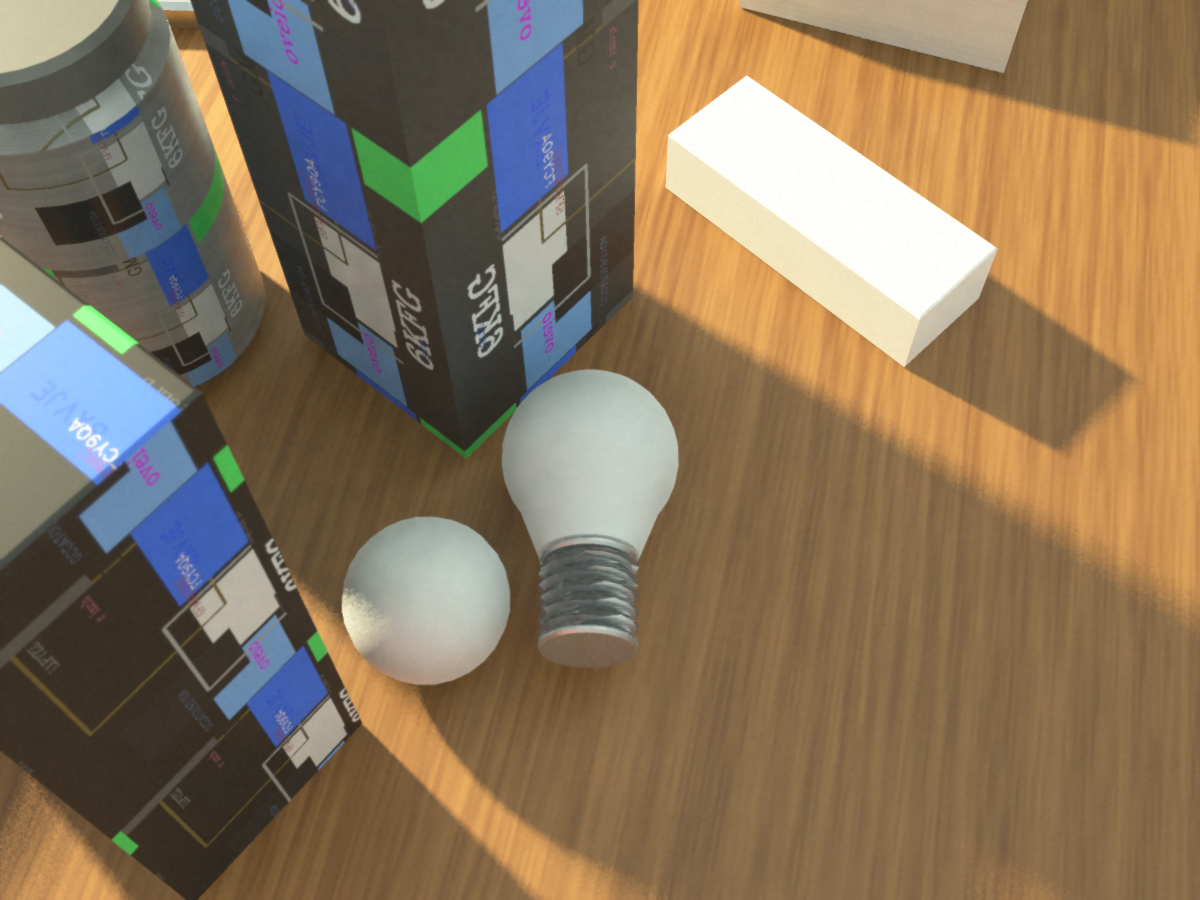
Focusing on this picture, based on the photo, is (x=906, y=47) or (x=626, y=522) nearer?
(x=626, y=522)

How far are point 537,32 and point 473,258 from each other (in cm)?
5.9

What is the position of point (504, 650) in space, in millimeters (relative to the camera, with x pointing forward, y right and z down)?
(363, -26, 54)

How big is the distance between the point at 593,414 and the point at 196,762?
0.127 metres

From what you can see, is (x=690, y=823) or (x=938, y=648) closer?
(x=690, y=823)

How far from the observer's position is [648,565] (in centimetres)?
37.5

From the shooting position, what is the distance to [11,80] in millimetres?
295

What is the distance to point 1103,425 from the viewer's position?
39.7 centimetres

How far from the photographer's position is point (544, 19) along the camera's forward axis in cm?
29.4

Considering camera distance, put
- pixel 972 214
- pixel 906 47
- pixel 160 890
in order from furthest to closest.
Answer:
1. pixel 906 47
2. pixel 972 214
3. pixel 160 890

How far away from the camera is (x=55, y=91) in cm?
30.1

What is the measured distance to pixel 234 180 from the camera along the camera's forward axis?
0.448 metres

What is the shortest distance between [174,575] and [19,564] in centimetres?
3.9

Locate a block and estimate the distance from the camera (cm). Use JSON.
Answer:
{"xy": [828, 219], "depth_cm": 40.4}

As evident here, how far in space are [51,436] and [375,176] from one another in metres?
0.114

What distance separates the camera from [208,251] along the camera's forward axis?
368 mm

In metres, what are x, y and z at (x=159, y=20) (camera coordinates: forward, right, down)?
(0.329, -0.107, -0.104)

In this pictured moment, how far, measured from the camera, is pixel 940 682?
357 millimetres
